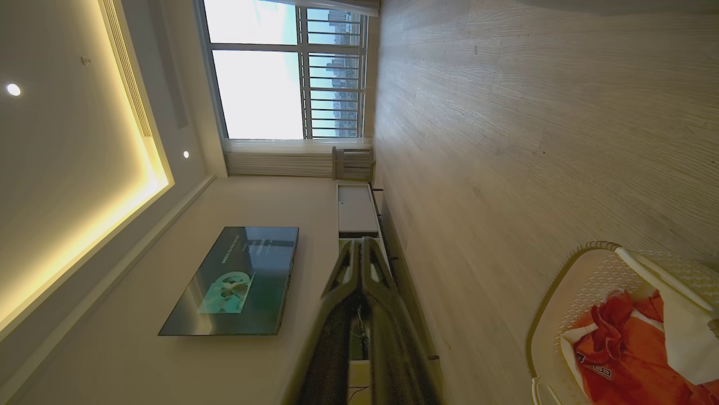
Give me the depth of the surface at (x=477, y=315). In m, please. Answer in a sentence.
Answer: The surface at (x=477, y=315) sits about 1.02 m away.
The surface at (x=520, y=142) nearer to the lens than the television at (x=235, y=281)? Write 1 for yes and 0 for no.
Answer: 1
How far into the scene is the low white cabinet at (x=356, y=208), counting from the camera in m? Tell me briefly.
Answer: Around 2.46 m.
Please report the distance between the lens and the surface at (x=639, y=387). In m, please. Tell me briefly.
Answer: Roughly 0.38 m.
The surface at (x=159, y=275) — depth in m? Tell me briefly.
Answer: Somewhere near 2.51 m.
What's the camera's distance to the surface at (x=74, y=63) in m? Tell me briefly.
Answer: 2.37 m or so.
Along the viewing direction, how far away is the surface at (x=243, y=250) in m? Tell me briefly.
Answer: 2.58 m from the camera.
